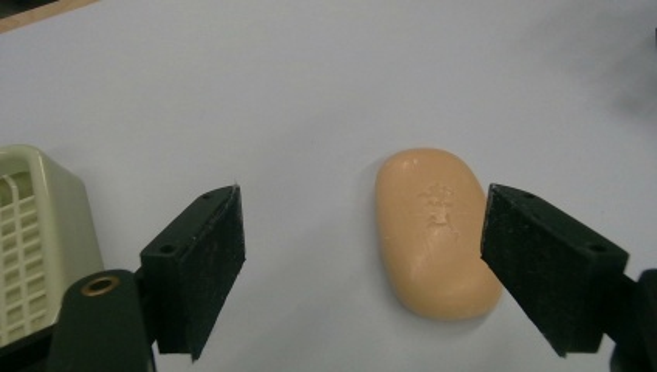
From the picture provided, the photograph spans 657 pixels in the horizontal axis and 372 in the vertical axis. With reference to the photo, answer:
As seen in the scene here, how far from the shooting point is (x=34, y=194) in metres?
0.16

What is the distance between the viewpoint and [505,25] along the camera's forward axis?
0.28m

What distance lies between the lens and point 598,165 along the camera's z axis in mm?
203

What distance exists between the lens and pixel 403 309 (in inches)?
6.34

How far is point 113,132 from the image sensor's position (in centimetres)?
22.4

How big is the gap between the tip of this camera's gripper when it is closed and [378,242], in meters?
0.07

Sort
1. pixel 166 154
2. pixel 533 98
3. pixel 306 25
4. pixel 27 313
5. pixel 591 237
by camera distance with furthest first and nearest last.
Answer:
pixel 306 25
pixel 533 98
pixel 166 154
pixel 27 313
pixel 591 237

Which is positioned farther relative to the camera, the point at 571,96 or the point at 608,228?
the point at 571,96

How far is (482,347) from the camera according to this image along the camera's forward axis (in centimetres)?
15.1

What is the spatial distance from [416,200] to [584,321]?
0.10 metres

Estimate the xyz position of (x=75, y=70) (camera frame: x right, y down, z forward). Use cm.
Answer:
(-19.7, -9.0, 25.9)

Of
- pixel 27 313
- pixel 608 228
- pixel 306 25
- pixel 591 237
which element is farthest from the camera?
pixel 306 25

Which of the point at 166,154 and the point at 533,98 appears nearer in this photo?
the point at 166,154

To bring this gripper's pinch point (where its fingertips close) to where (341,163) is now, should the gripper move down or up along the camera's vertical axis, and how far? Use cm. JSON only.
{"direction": "up", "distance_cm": 2.1}

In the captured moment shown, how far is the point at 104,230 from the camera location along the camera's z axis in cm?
18.7

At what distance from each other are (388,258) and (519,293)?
79mm

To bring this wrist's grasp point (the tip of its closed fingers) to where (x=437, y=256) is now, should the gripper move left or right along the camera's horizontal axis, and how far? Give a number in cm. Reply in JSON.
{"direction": "right", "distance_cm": 3.9}

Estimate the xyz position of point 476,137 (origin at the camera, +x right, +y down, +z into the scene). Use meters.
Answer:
(0.095, -0.032, 0.216)

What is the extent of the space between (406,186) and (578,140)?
13.2 cm

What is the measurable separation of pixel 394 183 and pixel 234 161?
0.10m

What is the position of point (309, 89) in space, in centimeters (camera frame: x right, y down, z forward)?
(-1.4, -7.0, 24.2)

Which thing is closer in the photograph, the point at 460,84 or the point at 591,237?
the point at 591,237

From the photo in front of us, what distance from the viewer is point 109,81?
0.823 feet

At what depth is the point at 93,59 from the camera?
265 millimetres

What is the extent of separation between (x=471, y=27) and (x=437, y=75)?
7.0 centimetres

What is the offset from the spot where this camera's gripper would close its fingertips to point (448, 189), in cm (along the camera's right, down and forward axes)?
(5.0, -0.6, 5.4)

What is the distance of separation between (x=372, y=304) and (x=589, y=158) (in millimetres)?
164
